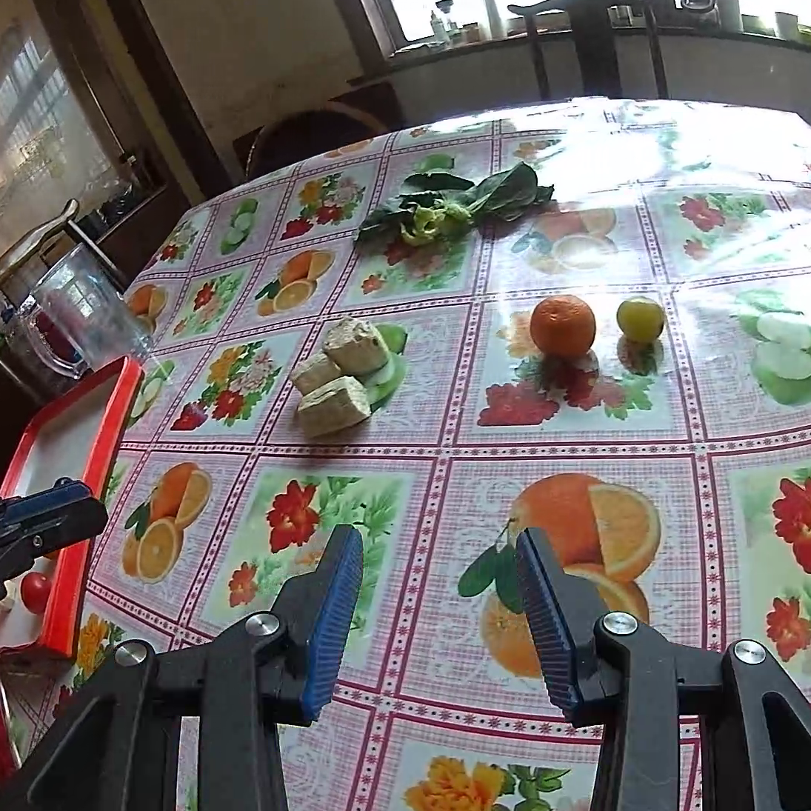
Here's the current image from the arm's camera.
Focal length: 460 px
Is the red tray at column 74, row 433's pixel x-coordinate greater than half the image width? Format: JSON -> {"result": "no"}
Would the red tray at column 74, row 433 be cut away before the middle if you cropped the photo bit by bit from its left side? Format: JSON -> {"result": "yes"}
